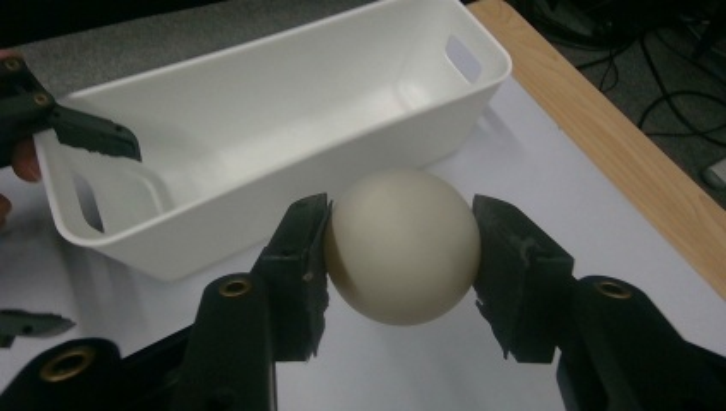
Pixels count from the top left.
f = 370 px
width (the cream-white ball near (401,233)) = 4 centimetres
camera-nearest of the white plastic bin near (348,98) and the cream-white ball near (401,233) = the cream-white ball
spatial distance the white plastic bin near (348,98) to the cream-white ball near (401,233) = 27 centimetres
